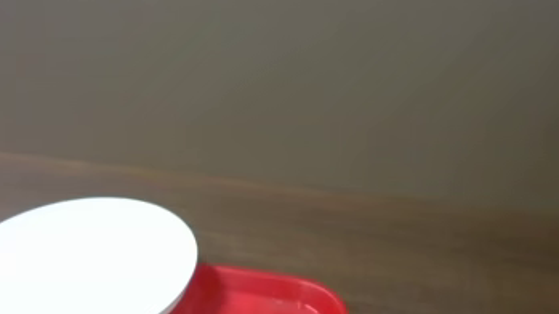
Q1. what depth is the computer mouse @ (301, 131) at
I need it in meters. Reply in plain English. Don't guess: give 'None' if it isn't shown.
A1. None

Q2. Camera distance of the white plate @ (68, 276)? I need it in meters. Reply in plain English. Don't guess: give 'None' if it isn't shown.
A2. Roughly 0.433 metres.

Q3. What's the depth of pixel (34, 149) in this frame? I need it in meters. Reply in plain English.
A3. Roughly 0.702 metres from the viewpoint.

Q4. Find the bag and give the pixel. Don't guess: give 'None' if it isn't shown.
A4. None

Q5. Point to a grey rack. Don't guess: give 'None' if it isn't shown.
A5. None

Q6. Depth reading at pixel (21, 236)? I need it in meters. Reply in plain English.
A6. It's roughly 0.452 metres from the lens.

